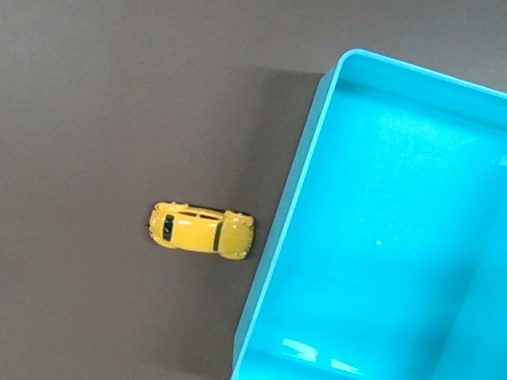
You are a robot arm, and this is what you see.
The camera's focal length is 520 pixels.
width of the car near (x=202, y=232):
4.4 cm
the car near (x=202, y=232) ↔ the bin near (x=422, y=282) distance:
24.4 cm
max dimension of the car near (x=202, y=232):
10.5 cm
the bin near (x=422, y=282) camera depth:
54.5 cm
